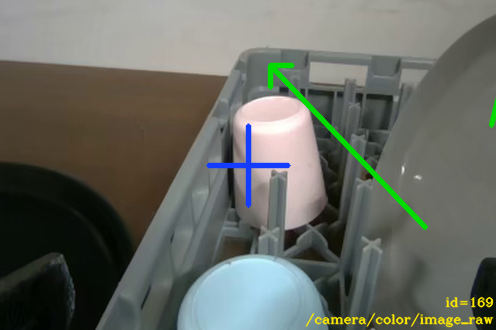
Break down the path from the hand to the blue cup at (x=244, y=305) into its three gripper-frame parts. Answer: 0.9 cm to the left, then 6.3 cm down, then 4.8 cm forward.
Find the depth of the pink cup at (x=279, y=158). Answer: 29.2 cm.
